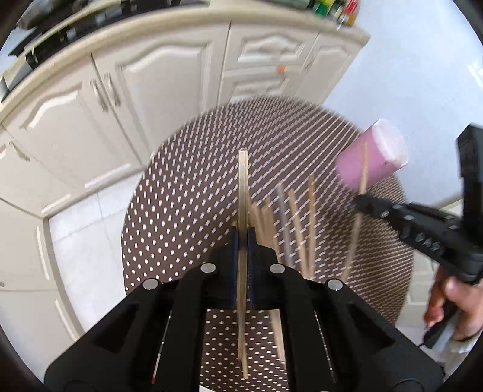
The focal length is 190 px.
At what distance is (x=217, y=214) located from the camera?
229 millimetres

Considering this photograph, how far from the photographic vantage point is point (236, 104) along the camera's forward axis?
0.303 metres

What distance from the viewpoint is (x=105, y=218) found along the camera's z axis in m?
0.774

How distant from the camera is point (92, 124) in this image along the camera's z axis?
0.450 m

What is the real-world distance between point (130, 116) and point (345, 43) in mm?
994

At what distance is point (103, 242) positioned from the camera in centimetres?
72.6

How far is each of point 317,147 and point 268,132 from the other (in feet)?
0.305

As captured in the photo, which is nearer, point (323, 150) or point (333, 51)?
point (323, 150)

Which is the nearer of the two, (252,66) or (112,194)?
(252,66)

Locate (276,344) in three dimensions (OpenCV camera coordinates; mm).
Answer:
(45, 206, 174)

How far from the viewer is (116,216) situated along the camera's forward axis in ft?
2.602

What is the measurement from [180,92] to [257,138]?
0.447m

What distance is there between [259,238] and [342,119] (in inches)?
12.60

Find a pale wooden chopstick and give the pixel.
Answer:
[243, 187]

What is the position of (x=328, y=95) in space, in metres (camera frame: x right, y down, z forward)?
(0.567, -0.603, 1.042)

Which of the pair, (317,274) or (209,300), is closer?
(209,300)

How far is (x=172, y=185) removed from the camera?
0.231 meters

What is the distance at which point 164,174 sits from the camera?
9.22 inches
